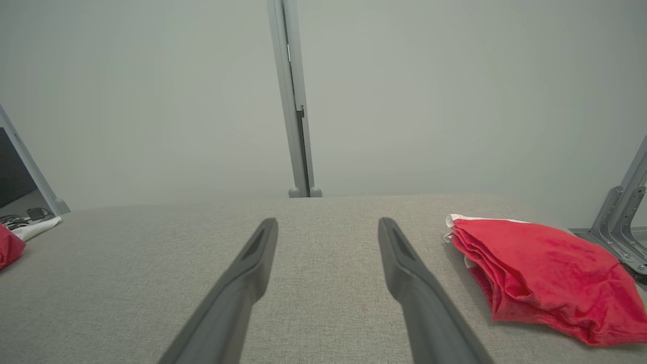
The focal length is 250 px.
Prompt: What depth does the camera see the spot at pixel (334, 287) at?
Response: approximately 29.2cm

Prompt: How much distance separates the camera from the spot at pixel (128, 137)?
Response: approximately 81.2cm

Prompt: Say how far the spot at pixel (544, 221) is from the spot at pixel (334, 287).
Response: approximately 37.5cm

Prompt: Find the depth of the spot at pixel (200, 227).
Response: approximately 43.1cm

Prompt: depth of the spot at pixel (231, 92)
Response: approximately 71.8cm

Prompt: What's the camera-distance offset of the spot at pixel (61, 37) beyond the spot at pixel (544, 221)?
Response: approximately 26.6cm

